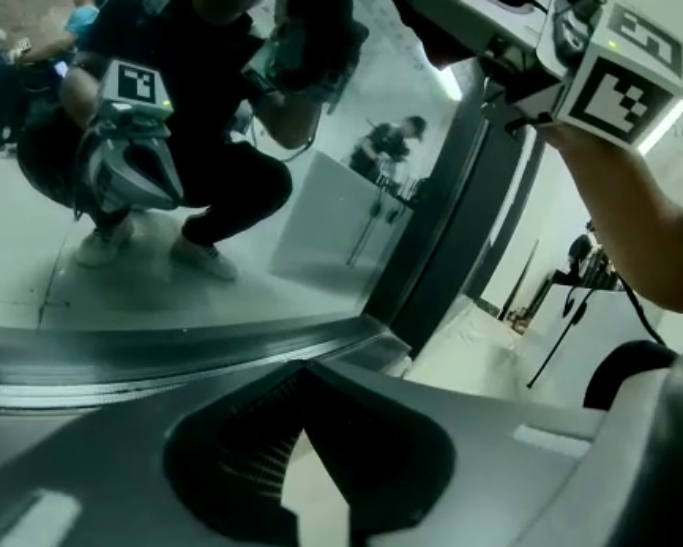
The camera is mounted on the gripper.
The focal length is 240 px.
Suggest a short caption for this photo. Handheld gripper facing a reflective glass panel
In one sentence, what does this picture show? A wide-angle view from a gripper's camera faces a reflective glass panel that shows a crouching person in dark clothes holding gripper devices, with a bright room and another person in the background.
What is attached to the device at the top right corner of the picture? A white cube with black square marker patterns
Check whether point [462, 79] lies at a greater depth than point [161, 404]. Yes
